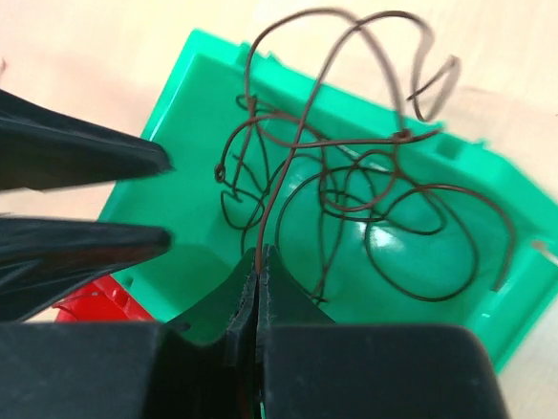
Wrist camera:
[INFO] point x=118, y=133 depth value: 0.130 m.
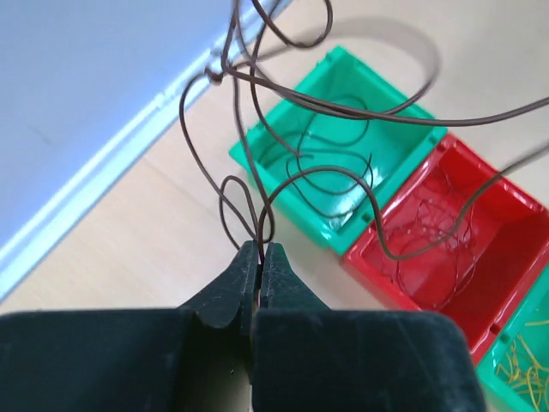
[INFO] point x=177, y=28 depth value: 0.323 m.
